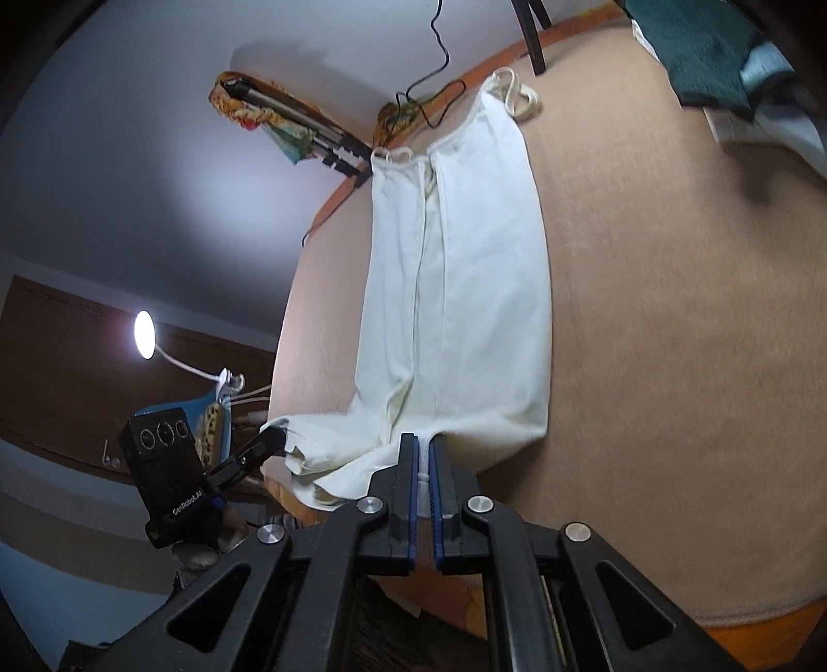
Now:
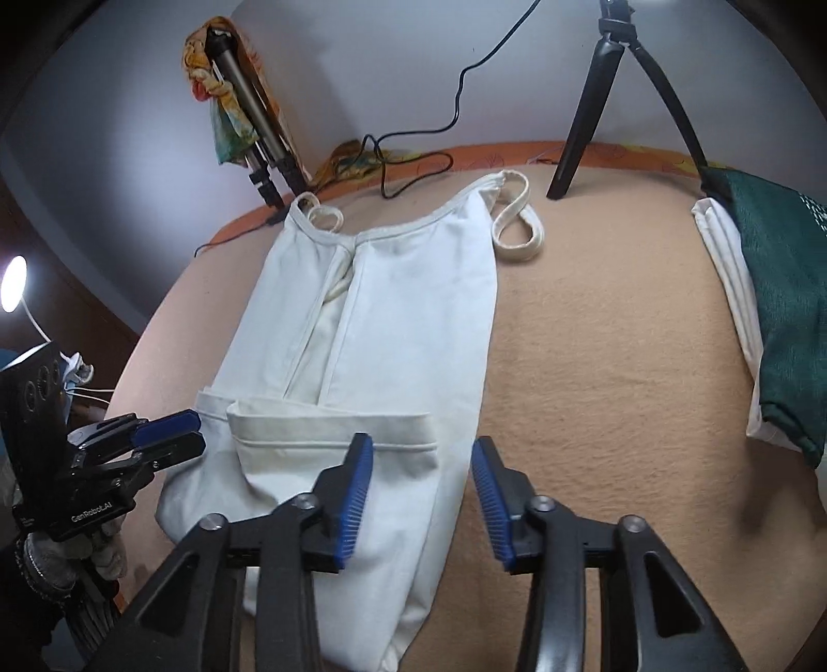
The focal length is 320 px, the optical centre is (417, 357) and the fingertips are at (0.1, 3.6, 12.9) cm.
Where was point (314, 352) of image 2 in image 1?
[431, 228]
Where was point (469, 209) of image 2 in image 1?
[484, 103]
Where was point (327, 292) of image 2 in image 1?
[425, 191]
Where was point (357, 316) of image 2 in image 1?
[449, 193]
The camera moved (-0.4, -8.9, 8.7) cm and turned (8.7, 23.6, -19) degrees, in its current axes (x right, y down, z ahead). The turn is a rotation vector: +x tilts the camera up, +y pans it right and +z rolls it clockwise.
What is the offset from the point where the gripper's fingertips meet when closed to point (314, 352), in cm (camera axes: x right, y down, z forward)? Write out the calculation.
Same point in image 1: (431, 228)
Lens distortion: too large to triangulate
Depth ~ 20.3 cm
Right of the camera ~ -6.8 cm
Down from the camera ~ -0.4 cm
Offset = (right, down, depth) - fingertips = (-6.8, -0.4, 20.3) - (0.1, 3.6, 12.9) = (-6.9, -4.0, 7.4) cm
Is that point where the fingertips would close? no
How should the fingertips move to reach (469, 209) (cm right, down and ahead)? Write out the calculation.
Same point in image 1: (484, 103)
Lens distortion: too large to triangulate
Depth ~ 20.0 cm
Right of the camera ~ 3.5 cm
Down from the camera ~ -10.1 cm
Offset = (right, down, depth) - fingertips = (3.5, -10.1, 20.0) - (0.1, 3.6, 12.9) = (3.4, -13.7, 7.1) cm
Is that point where the fingertips would close? no
